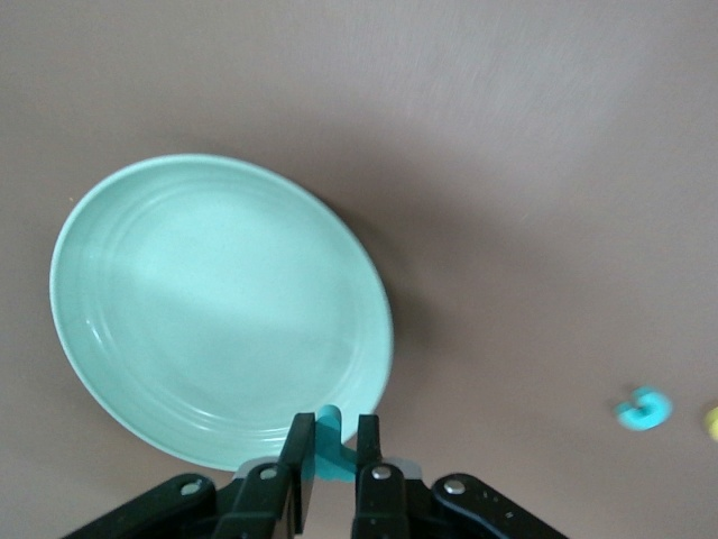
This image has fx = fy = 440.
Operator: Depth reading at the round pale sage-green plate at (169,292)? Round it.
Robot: Approx. 26 cm.
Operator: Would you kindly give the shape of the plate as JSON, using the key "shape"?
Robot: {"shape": "round"}
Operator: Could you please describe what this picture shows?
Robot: A black gripper holds a small teal piece at the edge of a pale green plate on a plain greyish-brown surface, with a small curved blue object and part of a yellow one off to the right.
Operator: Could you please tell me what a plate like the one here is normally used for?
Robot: It is normally used for serving or holding food.
